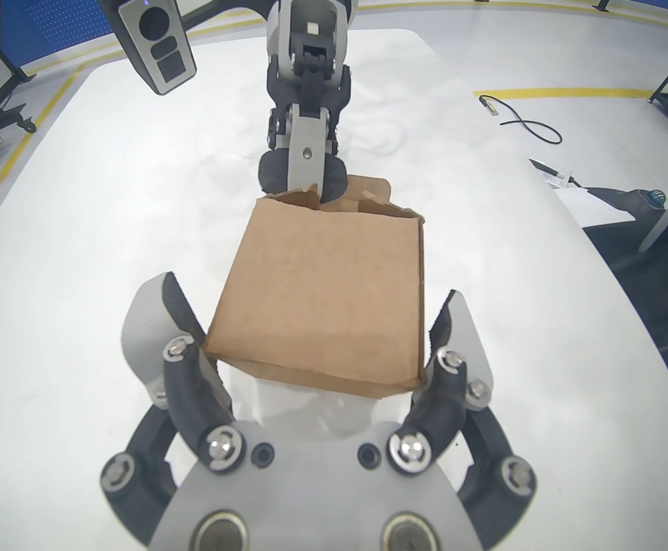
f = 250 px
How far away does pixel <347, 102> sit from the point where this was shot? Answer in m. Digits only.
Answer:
0.146
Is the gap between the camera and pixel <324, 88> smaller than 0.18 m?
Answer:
Yes
